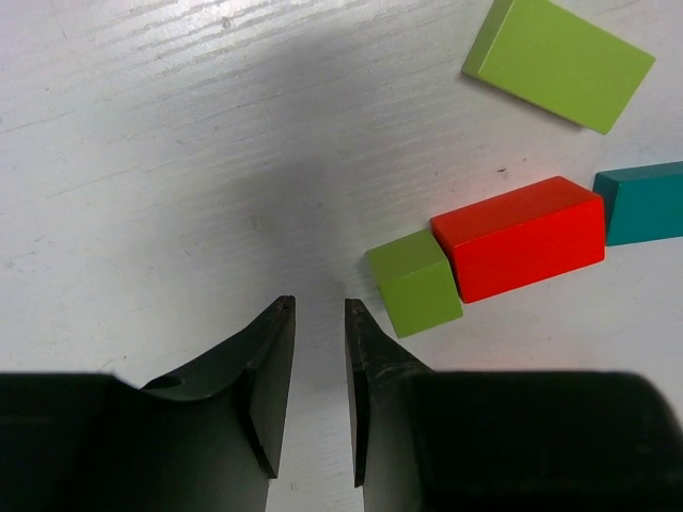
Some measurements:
Which side edge of the image, left or right, would the green bar at (535, 50) reach if pushed sideways along the longest route out?
1) right
2) left
Answer: 2
If the red cube at (531, 234) slides left in the image, does the sideways gap between it and the small green wooden cube at (411, 267) get smaller?
1) no
2) yes
Answer: 2
Horizontally speaking, is the red cube at (531, 234) between the small green wooden cube at (411, 267) and the left edge of the image?
1) no
2) yes
Answer: 1
Treating the image as a 2D array with row 0 at the bottom, is the red cube at (531, 234) in a lower-numbered row than the green bar at (535, 50)?
1) no
2) yes
Answer: 2
